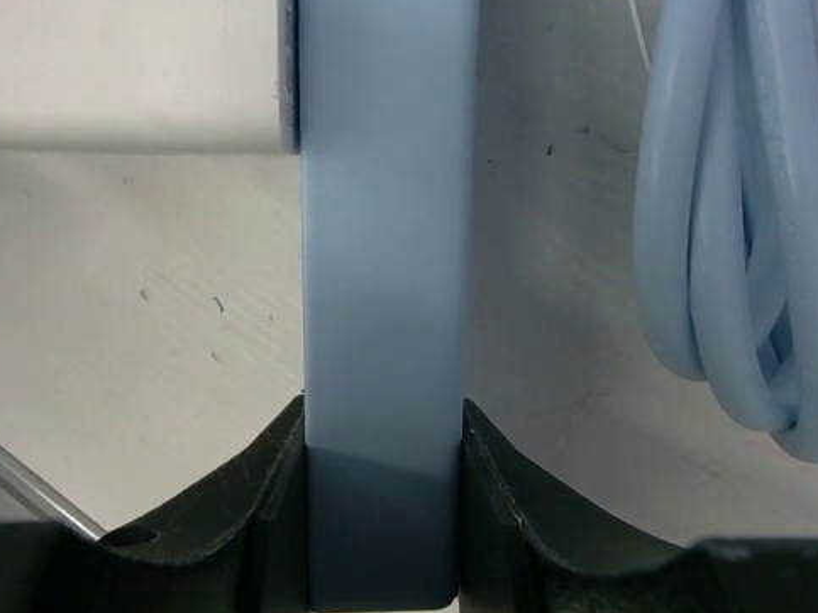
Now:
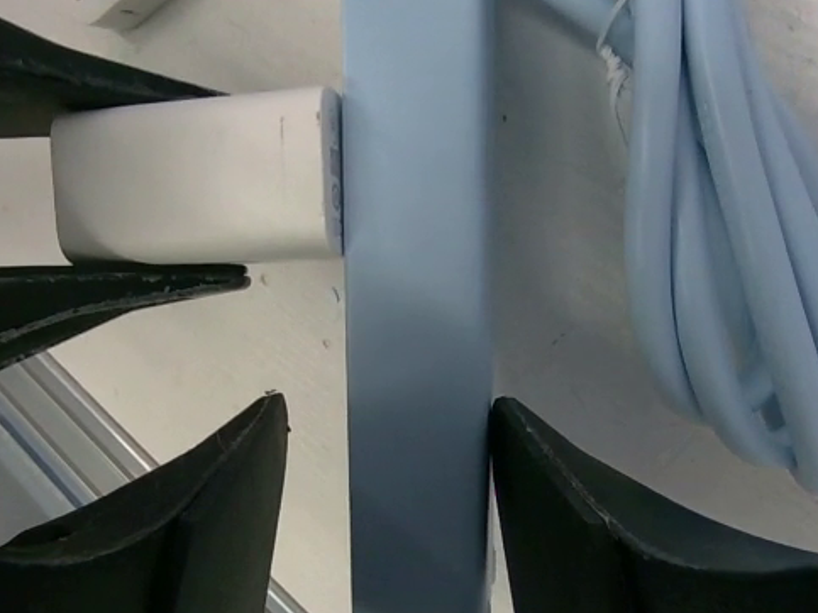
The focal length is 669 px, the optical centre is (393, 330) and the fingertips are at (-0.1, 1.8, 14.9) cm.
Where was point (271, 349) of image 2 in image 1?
[160, 366]
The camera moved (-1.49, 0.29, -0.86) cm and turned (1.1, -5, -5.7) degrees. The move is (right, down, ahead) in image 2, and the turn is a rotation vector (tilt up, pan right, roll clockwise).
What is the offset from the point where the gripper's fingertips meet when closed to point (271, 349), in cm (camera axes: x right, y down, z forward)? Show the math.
Match in image 1: (160, 366)
Lens distortion: small
With the camera's turn undone = (160, 366) rotated by (-1.1, 5, 5.7) degrees = (220, 358)
Disparity in x = 220 - 271 = -51 px
Pixels from centre = 220 - 393 = -173 px
Depth = (focal length * move right - pixels from centre * move ahead) / disparity = (669 * (-1.49) - (-173) * (-0.86)) / (-51) = (-996.81 - 148.78) / (-51) = -1145.59 / (-51) = 22.5 cm
Right of the camera = (x - centre x) * depth / focal length = (271 - 393) * 22.5 / 669 = -4.1 cm
Down from the camera = (y - centre y) * depth / focal length = (349 - 330) * 22.5 / 669 = 0.6 cm
From the fingertips = (right, down, depth) - fingertips = (-4.1, 0.6, 22.5) - (-0.1, 1.8, 14.9) = (-4.0, -1.2, 7.6) cm
Would the fingertips close on that exact spot? no
